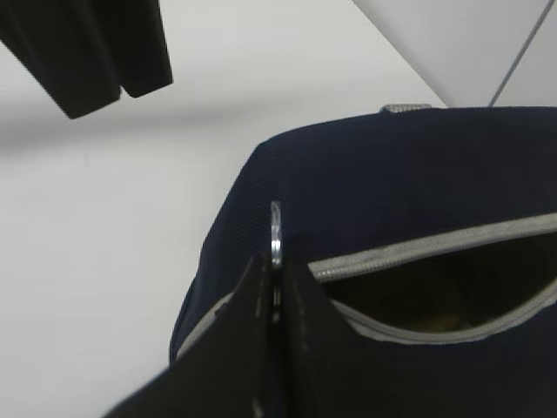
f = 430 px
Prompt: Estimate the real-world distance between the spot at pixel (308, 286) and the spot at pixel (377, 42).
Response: About 61.8 cm

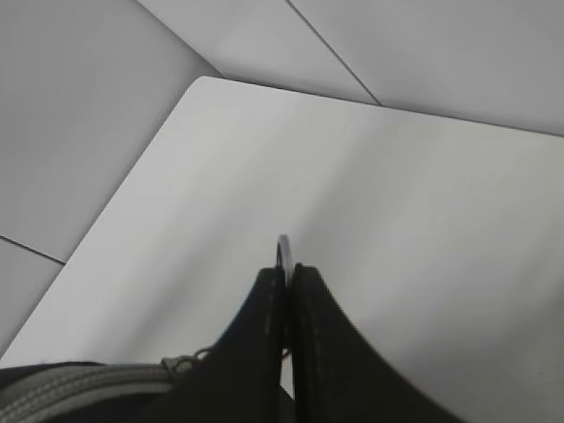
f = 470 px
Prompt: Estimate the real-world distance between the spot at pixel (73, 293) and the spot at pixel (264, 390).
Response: About 61.7 cm

